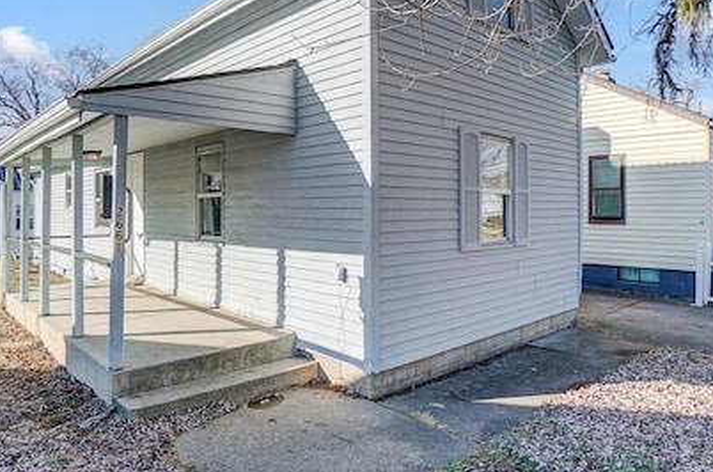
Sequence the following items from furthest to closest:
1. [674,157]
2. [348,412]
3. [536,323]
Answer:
1. [674,157]
2. [536,323]
3. [348,412]

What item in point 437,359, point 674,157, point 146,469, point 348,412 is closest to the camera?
point 146,469

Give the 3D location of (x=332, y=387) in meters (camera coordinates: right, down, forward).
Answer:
(-0.24, 1.56, 5.58)

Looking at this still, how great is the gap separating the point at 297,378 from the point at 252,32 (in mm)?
4204

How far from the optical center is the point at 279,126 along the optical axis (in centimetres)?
572

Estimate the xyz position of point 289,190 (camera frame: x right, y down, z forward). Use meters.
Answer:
(-0.75, -0.52, 5.98)

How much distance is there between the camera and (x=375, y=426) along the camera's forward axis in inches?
183

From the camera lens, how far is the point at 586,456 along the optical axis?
4022 millimetres

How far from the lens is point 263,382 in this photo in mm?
5334

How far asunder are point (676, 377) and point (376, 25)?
16.5 feet

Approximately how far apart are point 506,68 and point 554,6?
2140 mm

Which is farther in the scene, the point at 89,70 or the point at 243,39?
the point at 89,70

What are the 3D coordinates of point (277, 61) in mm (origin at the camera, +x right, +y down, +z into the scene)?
(-927, -2067, 6173)

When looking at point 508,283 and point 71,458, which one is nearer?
point 71,458

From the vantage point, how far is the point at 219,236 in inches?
288

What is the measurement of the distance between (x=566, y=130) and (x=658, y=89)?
9.54 feet

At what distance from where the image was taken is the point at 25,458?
403 centimetres

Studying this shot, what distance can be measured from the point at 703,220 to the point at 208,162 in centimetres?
961

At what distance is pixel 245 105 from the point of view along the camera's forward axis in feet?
17.5

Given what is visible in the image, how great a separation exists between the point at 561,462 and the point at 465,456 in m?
0.69

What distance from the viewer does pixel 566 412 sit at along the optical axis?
4.93 meters

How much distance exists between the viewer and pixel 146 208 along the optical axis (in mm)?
9065

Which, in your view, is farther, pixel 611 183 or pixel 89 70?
pixel 89 70
